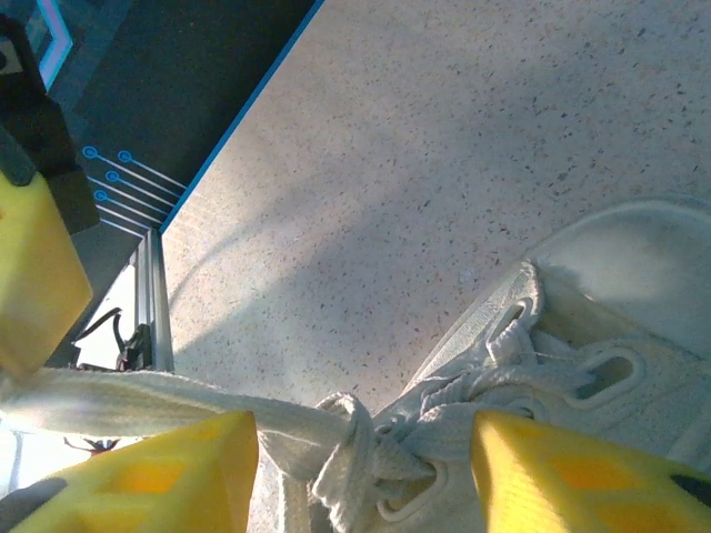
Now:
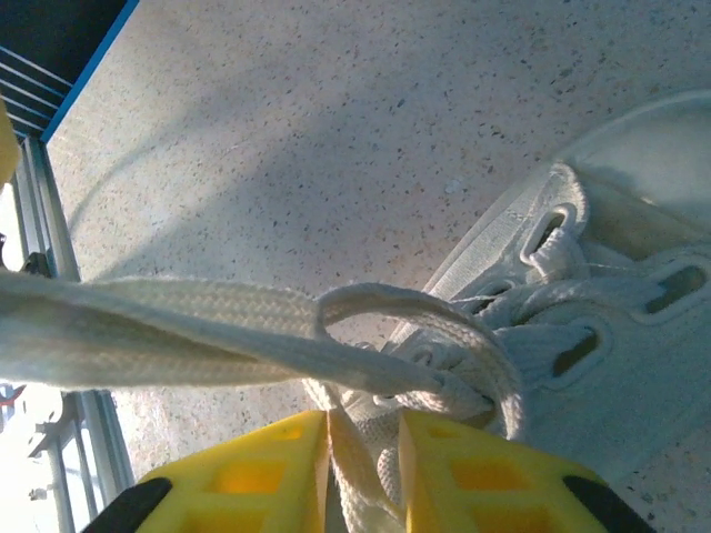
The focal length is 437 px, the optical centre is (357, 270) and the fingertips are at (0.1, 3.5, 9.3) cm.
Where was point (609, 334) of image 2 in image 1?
[544, 415]
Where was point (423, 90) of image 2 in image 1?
[445, 192]
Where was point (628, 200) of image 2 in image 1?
[575, 295]
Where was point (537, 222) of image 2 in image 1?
[503, 313]
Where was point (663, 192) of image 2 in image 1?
[601, 290]
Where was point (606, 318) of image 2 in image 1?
[541, 400]
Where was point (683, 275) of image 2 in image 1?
[613, 365]
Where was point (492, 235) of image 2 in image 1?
[473, 324]
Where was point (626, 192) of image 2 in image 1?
[573, 289]
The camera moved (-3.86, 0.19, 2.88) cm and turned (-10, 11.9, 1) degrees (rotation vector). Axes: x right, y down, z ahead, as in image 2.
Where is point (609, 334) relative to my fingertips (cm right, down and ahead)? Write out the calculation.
Match in image 1: (544, 415)
Lens distortion: small
With the camera's turn undone = (544, 415) rotated by (10, -11.9, -1) degrees = (440, 326)
Parallax in x = 440 - 609 = -169 px
Pixels from centre = 440 - 357 = 83 px
Depth = (focal length · move right - pixels from centre · move ahead) / parallax = (437 · (-3.86) - 83 · 2.88) / (-169) = (-1686.82 - 239.04) / (-169) = -1925.86 / (-169) = 11.4 cm
Right of the camera = (x - centre x) · depth / focal length = (609 - 357) · 11.4 / 437 = 6.6 cm
Down from the camera = (y - centre y) · depth / focal length = (334 - 270) · 11.4 / 437 = 1.7 cm
From the fingertips = (right, down, depth) - fingertips = (6.6, 1.7, 11.4) - (0.1, 3.5, 9.3) = (6.5, -1.8, 2.1) cm
Between the fingers? no
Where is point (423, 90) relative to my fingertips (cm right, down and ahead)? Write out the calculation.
Match in image 1: (445, 192)
Lens distortion: small
With the camera's turn undone = (445, 192) rotated by (10, -11.9, -1) degrees = (353, 111)
Parallax in x = 353 - 423 = -70 px
Pixels from centre = 353 - 357 = -4 px
Depth = (focal length · move right - pixels from centre · move ahead) / parallax = (437 · (-3.86) - (-4) · 2.88) / (-70) = (-1686.82 - (-11.52)) / (-70) = -1675.3 / (-70) = 23.9 cm
Right of the camera = (x - centre x) · depth / focal length = (423 - 357) · 23.9 / 437 = 3.6 cm
Down from the camera = (y - centre y) · depth / focal length = (90 - 270) · 23.9 / 437 = -9.8 cm
From the fingertips = (right, down, depth) - fingertips = (3.6, -9.8, 23.9) - (0.1, 3.5, 9.3) = (3.5, -13.3, 14.6) cm
Between the fingers? no
